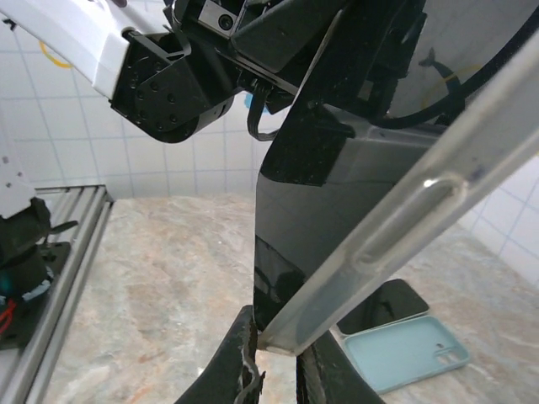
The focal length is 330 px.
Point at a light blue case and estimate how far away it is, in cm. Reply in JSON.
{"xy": [399, 353], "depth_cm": 41.1}
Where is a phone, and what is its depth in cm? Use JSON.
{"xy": [396, 302], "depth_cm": 47.7}
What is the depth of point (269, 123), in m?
0.75
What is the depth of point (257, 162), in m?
0.80
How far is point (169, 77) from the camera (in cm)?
20.4
